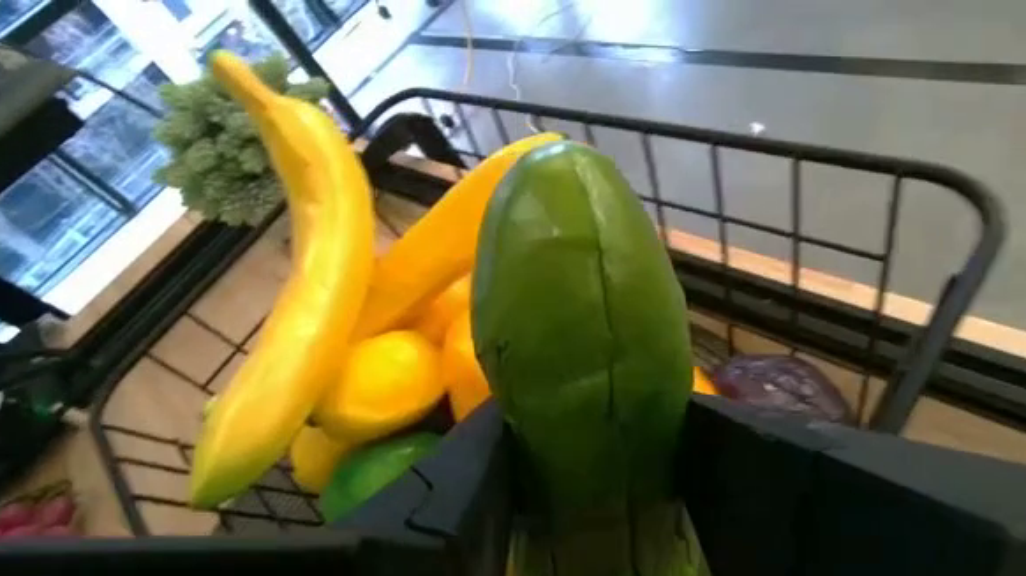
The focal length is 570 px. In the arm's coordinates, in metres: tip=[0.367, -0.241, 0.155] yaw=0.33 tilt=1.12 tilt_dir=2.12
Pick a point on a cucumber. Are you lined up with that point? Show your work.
Cucumber: pixel (580, 381)
Spot straight below the gripper: (597, 415)
Offset right in the picture ≈ 0.005 m, after correcting for the viewing angle (in raw pixels, the point is left of the landing spot)
Offset up in the picture ≈ -0.009 m, after correcting for the viewing angle (in raw pixels, the point is above the landing spot)
Picture right, in the arm's axes = (cos(yaw), sin(yaw)) = (cos(0.33), sin(0.33)) = (0.946, 0.324)
Picture up, in the arm's axes = (-sin(yaw), cos(yaw)) = (-0.324, 0.946)
Move = offset right × picture right + offset up × picture up = 0.005 × (0.946, 0.324) + (-0.009) × (-0.324, 0.946) = (0.008, -0.007) m
Goal = tip + move = (0.367, -0.241) + (0.008, -0.007) = (0.375, -0.248) m
Distance to move = √(0.008² + (-0.007)²) = 0.011 m
Lined up (within 0.02 m)? 0.011 < 0.02, so yes
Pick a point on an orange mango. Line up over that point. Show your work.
Orange mango: pixel (438, 238)
Spot straight below the gripper: (597, 415)
Offset right in the picture ≈ -0.089 m
Offset up in the picture ≈ 0.148 m
Picture right, in the arm's axes = (cos(yaw), sin(yaw)) = (cos(0.33), sin(0.33)) = (0.946, 0.324)
Picture up, in the arm's axes = (-sin(yaw), cos(yaw)) = (-0.324, 0.946)
Move = offset right × picture right + offset up × picture up = -0.089 × (0.946, 0.324) + 0.148 × (-0.324, 0.946) = (-0.132, 0.111) m
Goal = tip + move = (0.367, -0.241) + (-0.132, 0.111) = (0.235, -0.130) m
Distance to move = √((-0.132)² + 0.111²) = 0.172 m
Already lined up (within 0.02 m)? 0.172 ≥ 0.02, so no
